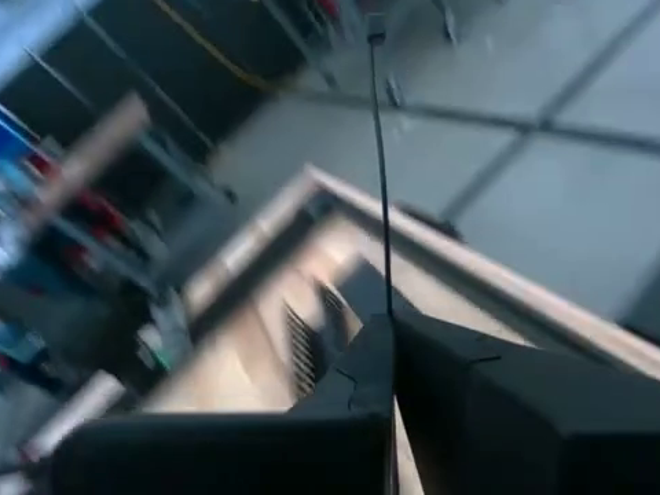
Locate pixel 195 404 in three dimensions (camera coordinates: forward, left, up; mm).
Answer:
(571, 170, -200)

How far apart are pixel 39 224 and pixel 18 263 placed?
23.2cm

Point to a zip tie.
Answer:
[378, 153]

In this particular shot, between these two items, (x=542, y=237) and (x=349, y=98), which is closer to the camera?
(x=542, y=237)

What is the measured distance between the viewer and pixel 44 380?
238.1 centimetres

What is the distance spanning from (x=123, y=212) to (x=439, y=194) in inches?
91.16

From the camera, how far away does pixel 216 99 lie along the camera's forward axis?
4.17 metres

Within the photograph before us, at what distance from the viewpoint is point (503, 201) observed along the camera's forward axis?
170.8 cm

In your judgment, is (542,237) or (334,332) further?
(542,237)

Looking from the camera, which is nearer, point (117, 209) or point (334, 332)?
point (334, 332)

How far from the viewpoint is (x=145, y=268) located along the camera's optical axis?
8.516 ft

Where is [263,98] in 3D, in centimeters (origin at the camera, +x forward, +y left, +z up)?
(432.3, 63.6, 143.5)

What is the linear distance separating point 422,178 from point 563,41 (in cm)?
97.0

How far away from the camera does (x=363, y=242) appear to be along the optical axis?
569mm

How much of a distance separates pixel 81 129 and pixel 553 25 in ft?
12.05

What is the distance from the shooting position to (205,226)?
2.52m

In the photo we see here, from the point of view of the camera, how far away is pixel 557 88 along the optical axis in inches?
75.88

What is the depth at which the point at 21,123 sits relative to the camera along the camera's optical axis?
3731mm
